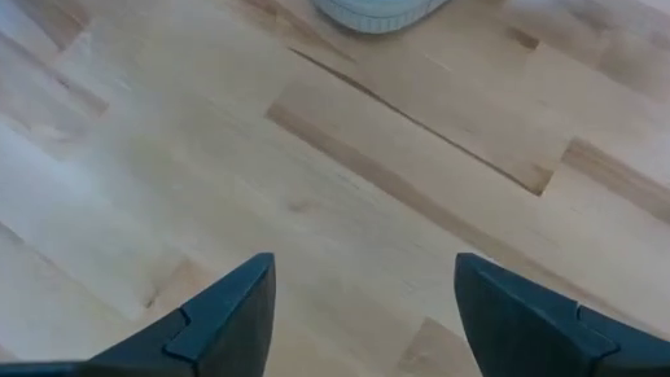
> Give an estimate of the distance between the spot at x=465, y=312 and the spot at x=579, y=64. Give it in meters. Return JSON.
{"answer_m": 0.215}
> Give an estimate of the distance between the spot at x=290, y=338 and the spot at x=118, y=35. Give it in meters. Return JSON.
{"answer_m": 0.209}
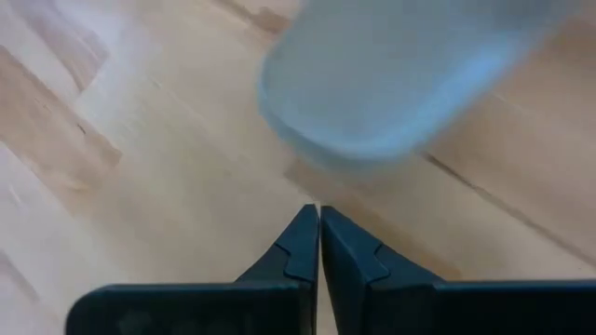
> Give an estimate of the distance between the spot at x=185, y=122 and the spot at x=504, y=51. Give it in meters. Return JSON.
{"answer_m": 0.151}
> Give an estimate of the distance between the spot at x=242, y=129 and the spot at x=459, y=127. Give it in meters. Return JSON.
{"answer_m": 0.100}
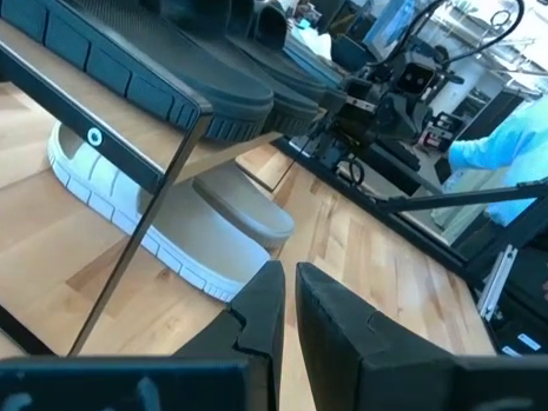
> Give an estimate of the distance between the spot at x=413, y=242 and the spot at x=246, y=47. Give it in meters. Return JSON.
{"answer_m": 0.508}
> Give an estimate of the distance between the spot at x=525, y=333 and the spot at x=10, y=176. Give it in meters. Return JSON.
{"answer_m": 0.835}
